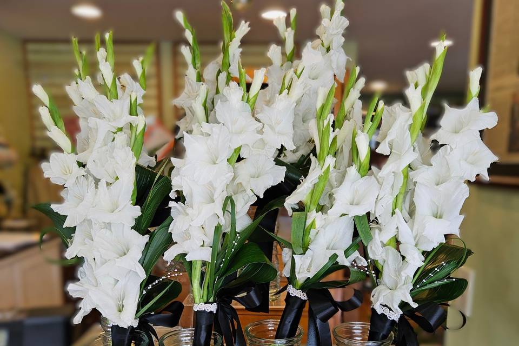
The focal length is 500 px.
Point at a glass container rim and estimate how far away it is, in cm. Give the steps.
Position in the image: (134, 332)
Edge pixels: (97, 335), (152, 340)
Size in the image = √((152 − 97)² + (340 − 335)²) = 55 px
Real size ≈ 8.4 cm
Depth = focal length × real size / size in the image = 500 × 8.4 / 55 = 76.4 cm
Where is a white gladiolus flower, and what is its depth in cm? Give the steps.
Position in the image: (464, 124)
Edge pixels: (431, 137), (494, 112)
Size in the image = √((494 − 431)² + (137 − 112)²) = 68 px
Real size ≈ 9.3 cm
Depth = focal length × real size / size in the image = 500 × 9.3 / 68 = 68.4 cm
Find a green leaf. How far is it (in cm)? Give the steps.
Position in the image: (151, 197)
Edge pixels: (142, 233), (162, 166)
Size in the image = √((162 − 142)² + (233 − 166)²) = 70 px
Real size ≈ 10.6 cm
Depth = focal length × real size / size in the image = 500 × 10.6 / 70 = 75.7 cm
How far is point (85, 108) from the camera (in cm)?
77.1
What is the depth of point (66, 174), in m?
0.73
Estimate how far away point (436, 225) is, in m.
0.69
